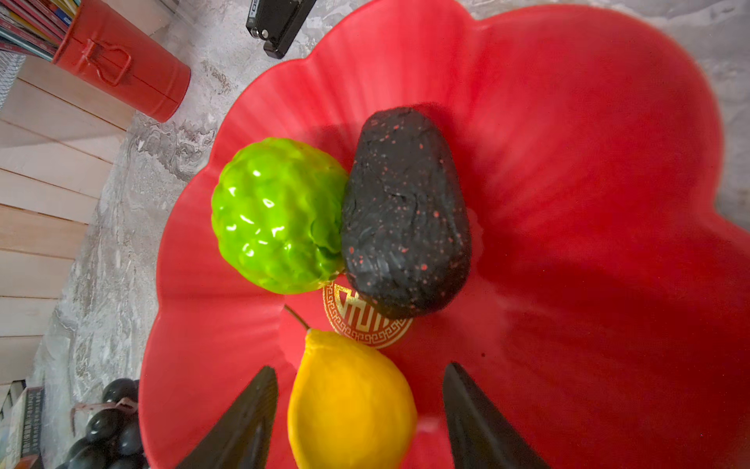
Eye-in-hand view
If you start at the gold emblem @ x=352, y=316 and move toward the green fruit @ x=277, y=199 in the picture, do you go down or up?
Up
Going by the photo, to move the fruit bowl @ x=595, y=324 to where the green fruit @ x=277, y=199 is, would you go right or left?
Left
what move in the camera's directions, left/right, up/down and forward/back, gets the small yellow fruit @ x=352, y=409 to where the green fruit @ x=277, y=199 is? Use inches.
1.3 inches left; 2.9 inches up; 0.6 inches forward
